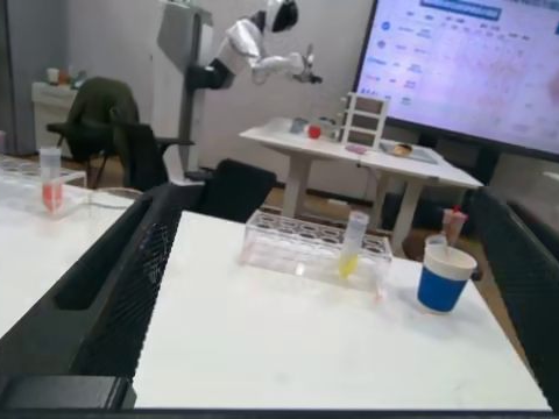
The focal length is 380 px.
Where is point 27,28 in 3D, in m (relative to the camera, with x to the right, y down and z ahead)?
(-1.990, -1.432, 3.085)

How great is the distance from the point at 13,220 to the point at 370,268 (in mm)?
607

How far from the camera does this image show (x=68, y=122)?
2.889 metres

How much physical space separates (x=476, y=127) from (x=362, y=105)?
1339 mm

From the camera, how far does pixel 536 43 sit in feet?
8.559

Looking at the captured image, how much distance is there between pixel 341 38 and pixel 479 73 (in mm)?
1102

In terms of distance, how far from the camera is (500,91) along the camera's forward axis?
9.039 feet

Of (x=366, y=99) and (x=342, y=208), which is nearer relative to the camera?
(x=366, y=99)

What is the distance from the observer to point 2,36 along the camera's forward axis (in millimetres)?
2920

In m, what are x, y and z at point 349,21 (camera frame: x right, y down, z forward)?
(0.570, -1.509, 3.015)

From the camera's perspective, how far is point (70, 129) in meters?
2.772

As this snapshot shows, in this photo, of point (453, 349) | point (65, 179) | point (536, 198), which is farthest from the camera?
point (536, 198)

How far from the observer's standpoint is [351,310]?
55.5 cm

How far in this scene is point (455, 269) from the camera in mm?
538

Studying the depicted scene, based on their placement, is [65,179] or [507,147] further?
[507,147]

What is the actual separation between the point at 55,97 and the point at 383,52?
266.9cm

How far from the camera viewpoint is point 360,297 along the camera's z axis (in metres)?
0.593

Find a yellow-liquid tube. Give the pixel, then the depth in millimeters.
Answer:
(353, 247), 603 millimeters
